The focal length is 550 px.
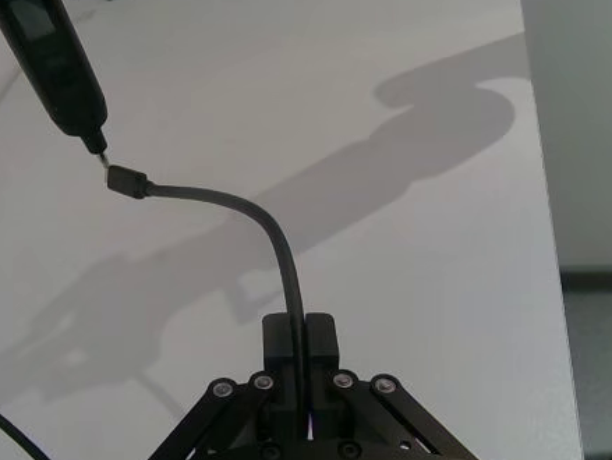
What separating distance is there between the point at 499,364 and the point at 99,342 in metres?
0.252

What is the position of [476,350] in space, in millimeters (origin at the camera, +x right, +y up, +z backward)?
(91, -65, -294)

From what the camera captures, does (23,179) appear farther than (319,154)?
Yes

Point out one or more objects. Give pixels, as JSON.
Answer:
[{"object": "small black plug", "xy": [123, 181]}]

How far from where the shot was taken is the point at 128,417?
0.314m

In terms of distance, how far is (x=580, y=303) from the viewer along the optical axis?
45.88 inches

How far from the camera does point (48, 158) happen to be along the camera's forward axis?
0.554 meters

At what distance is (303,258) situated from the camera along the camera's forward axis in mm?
369

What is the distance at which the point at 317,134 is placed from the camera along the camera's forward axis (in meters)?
0.460

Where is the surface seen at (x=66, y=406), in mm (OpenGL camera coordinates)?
(-150, -110, -328)

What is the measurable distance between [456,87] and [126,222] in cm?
28.9

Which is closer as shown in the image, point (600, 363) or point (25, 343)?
point (25, 343)

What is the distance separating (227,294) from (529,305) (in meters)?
0.185

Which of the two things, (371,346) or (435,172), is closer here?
(371,346)

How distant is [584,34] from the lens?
0.856 meters

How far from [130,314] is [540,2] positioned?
0.766m

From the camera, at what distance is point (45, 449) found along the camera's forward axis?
1.016ft

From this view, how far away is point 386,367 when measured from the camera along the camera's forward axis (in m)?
0.298
